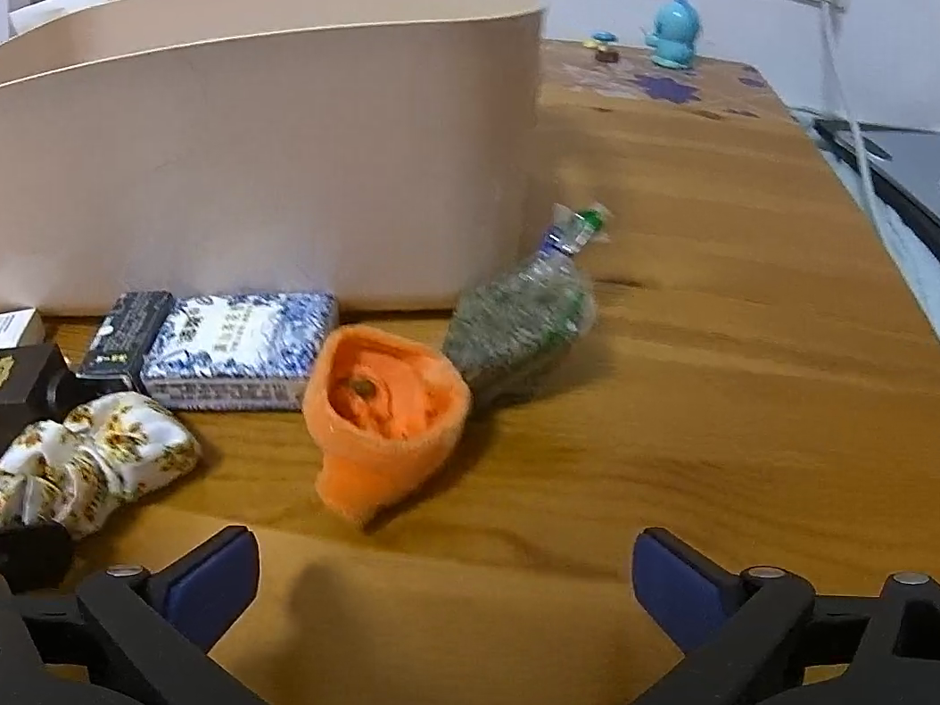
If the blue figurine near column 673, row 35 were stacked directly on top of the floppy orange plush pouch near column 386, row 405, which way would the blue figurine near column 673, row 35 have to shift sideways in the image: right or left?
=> Left.
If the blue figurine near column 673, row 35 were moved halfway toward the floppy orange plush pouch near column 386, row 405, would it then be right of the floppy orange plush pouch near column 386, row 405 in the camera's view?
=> Yes.
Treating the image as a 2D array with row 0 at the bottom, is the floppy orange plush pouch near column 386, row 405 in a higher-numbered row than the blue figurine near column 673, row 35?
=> No.
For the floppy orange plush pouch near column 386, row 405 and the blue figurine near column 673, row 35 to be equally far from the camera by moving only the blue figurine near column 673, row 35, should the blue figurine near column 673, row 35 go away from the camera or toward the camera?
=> Toward the camera.
